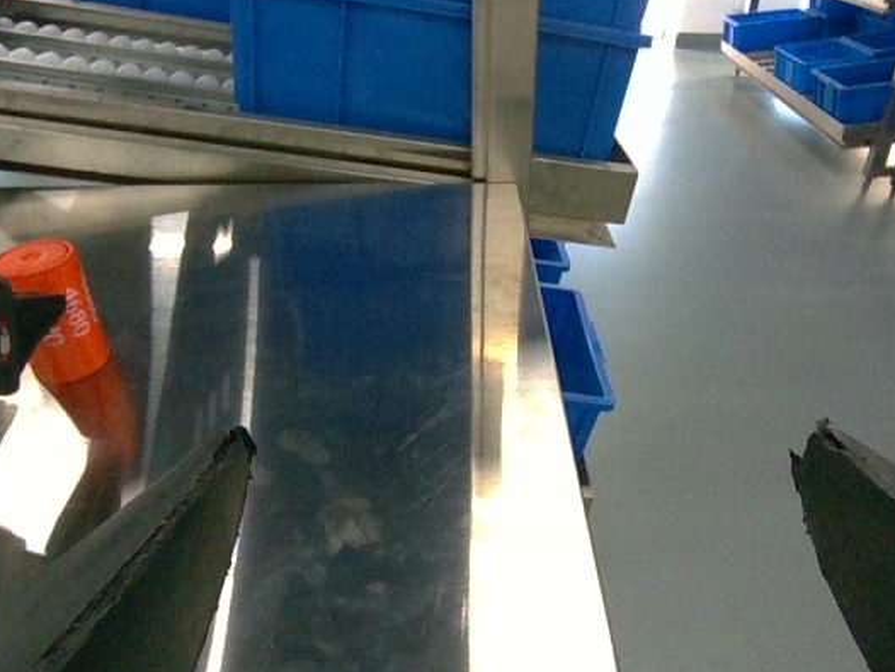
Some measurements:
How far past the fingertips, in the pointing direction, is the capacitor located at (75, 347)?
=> 28.3 cm
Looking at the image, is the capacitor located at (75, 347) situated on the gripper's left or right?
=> Left
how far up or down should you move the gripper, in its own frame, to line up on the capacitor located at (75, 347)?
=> 17.9 cm down
